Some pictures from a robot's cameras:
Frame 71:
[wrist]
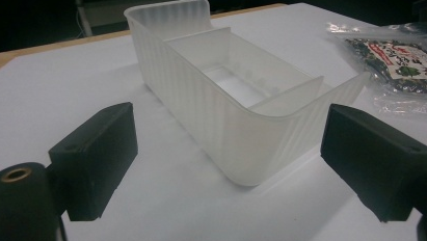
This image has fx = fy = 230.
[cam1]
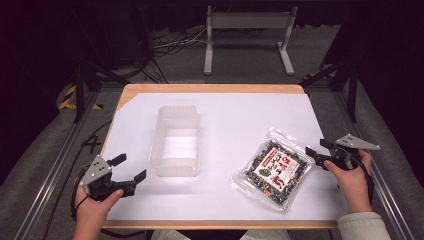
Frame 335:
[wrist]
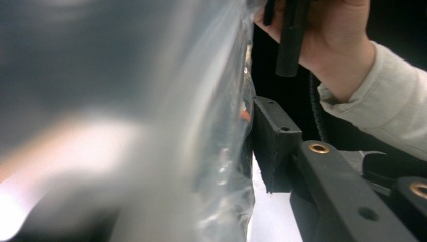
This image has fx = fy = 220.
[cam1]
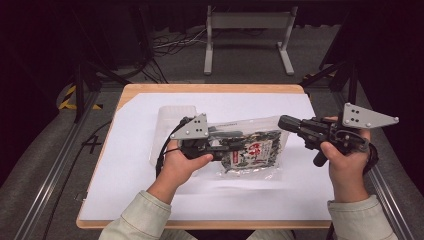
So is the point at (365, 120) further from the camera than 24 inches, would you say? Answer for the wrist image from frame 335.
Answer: No
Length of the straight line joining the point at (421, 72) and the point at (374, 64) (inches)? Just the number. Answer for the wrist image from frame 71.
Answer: 2.6
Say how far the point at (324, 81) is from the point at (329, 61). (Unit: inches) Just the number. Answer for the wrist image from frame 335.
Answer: 1.4
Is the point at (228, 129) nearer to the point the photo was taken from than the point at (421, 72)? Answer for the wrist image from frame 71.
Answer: Yes
